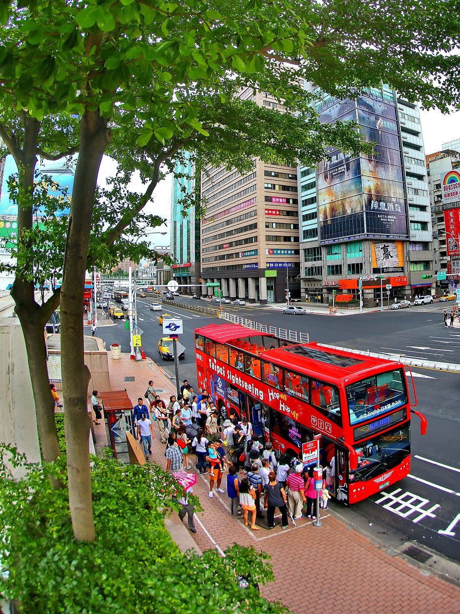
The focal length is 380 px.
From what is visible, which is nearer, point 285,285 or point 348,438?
point 348,438

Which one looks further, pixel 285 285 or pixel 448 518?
pixel 285 285

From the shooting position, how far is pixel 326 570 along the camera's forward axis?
6.76 metres

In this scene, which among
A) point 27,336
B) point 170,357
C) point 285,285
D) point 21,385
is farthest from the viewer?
point 285,285

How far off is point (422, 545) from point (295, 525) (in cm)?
245

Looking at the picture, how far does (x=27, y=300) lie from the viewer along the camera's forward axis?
5.13 meters

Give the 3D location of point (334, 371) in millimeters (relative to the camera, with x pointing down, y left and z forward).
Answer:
(1587, -2566, 9461)

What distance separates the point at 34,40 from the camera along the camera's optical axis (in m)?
2.47

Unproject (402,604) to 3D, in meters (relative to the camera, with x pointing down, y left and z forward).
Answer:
(4.62, -2.68, 5.98)

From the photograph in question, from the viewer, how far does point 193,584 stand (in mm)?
3221

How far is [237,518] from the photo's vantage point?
334 inches

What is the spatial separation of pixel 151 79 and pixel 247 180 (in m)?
77.0

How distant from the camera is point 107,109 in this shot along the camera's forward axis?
8.82 feet

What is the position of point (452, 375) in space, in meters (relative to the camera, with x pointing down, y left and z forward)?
(3.34, -10.90, 18.80)

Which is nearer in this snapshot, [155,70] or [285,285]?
[155,70]

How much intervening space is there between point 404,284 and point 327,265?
1327 cm

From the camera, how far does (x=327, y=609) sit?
19.2 ft

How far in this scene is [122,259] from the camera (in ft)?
22.3

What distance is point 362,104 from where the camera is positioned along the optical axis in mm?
58719

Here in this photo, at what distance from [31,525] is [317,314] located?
53334 mm

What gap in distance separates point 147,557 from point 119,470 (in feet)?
5.40

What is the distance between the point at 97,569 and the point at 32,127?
5.92 metres

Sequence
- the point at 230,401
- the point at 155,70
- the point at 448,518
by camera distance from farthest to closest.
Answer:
the point at 230,401 > the point at 448,518 > the point at 155,70
